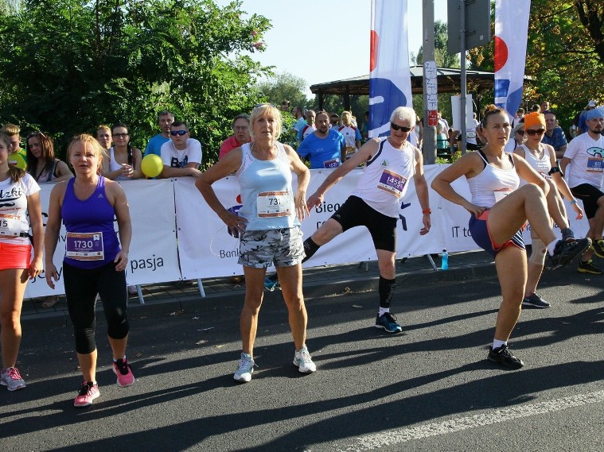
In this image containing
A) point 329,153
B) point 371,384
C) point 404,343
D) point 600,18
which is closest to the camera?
point 371,384

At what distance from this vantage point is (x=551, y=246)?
4935mm

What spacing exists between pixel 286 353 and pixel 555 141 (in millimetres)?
7938

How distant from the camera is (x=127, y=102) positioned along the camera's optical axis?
1191 cm

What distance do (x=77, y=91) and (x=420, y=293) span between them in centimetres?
728

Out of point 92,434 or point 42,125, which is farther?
point 42,125

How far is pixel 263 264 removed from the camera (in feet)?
16.2

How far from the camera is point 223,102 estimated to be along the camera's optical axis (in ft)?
43.0

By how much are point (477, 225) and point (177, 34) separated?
8549 mm

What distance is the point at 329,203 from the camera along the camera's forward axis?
9082 millimetres

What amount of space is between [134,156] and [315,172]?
2260 millimetres

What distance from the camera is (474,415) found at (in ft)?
14.0

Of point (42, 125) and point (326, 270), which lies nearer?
point (326, 270)

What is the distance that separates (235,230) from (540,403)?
2.30m

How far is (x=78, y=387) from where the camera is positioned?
5.14m

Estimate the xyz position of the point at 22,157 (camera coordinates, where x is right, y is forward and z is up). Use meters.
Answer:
(-3.11, 7.81, 0.76)

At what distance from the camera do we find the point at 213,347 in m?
6.09

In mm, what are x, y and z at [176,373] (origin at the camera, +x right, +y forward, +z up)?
(-961, 5374, -1132)

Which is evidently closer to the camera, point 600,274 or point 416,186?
point 416,186

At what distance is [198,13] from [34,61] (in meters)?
3.02

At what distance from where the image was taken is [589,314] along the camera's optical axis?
6.76 metres

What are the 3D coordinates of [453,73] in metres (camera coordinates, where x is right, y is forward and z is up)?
(4.27, 19.92, 4.31)

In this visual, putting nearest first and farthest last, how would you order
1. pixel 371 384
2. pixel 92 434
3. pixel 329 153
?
pixel 92 434
pixel 371 384
pixel 329 153
